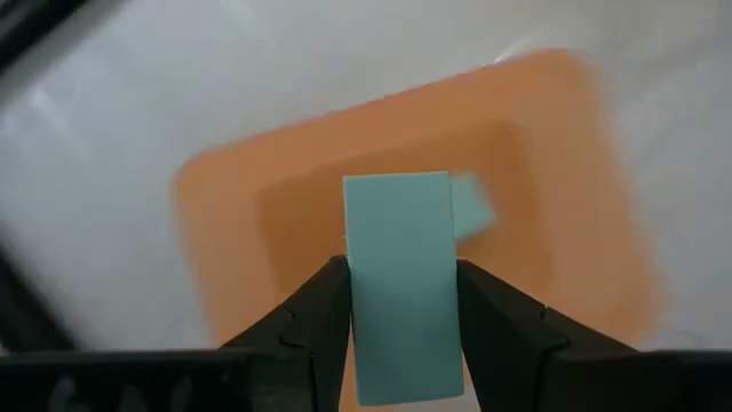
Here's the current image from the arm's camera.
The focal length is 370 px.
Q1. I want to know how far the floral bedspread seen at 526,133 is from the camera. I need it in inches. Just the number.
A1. floral bedspread not found

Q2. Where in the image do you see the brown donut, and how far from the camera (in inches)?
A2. not in frame

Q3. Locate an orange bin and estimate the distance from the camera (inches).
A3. 572,229, 9 inches

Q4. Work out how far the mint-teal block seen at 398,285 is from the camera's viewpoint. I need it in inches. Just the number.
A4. 4

